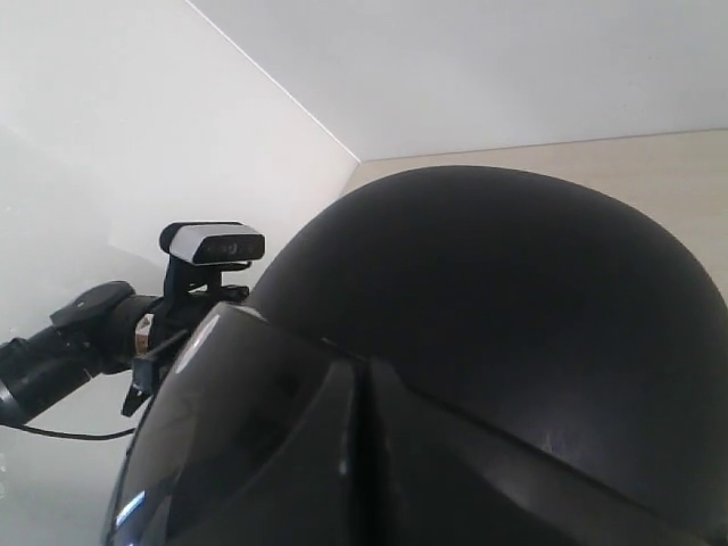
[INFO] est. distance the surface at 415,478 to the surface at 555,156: 32 inches
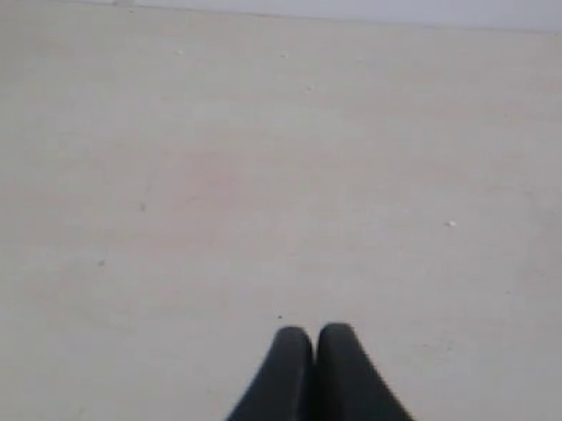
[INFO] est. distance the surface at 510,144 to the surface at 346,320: 9 inches
